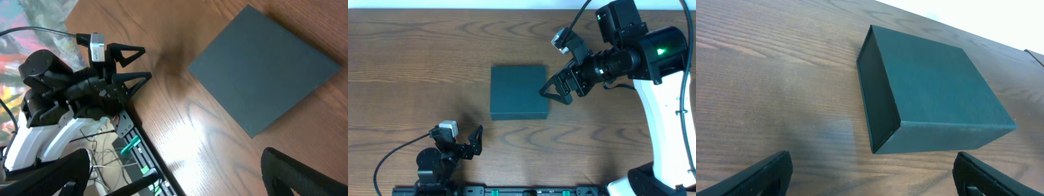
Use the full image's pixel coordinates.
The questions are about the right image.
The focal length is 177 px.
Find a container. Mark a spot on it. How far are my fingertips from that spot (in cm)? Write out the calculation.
Where the fingertips would meet: at (869, 160), depth ≈ 9.5 cm
Container: at (935, 98), depth ≈ 22.3 cm
Forward = object depth - fingertip depth = 22.3 - 9.5 = 12.8 cm
Right of the fingertips ≈ 8.1 cm
Down from the fingertips ≈ -3.4 cm
Distance = sqrt(forward^2 + right^2 + down^2) = sqrt(12.8^2 + 8.1^2 + (-3.4)^2) = 15.5 cm
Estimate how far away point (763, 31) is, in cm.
30.1
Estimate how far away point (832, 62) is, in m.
0.32
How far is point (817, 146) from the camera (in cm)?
21.8
